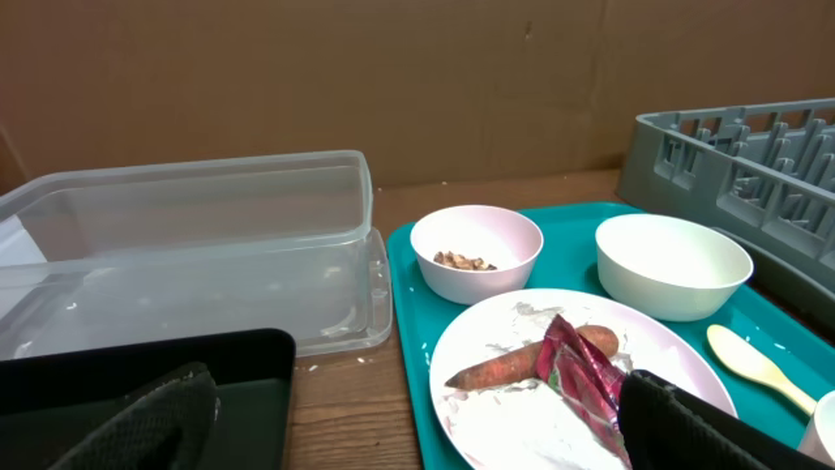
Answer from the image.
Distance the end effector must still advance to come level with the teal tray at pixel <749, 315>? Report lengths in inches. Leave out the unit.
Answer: 8.4
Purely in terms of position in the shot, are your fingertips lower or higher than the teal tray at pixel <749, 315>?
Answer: Lower.
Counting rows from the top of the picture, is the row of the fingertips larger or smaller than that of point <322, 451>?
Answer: Smaller.
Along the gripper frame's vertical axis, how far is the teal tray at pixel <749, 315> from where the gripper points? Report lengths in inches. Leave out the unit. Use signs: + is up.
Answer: -5.5
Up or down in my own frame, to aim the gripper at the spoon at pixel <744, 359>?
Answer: down
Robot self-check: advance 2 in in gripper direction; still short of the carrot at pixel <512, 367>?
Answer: Yes.
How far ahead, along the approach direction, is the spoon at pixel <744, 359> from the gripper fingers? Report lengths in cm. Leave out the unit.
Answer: 15.8
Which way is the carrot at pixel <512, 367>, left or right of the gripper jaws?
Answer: right
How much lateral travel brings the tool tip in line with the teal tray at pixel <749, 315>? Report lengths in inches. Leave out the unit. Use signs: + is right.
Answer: 10.8
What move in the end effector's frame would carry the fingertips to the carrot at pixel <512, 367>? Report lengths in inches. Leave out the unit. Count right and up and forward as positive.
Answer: (2.5, -5.3, 5.9)
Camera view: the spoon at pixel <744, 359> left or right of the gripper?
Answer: right
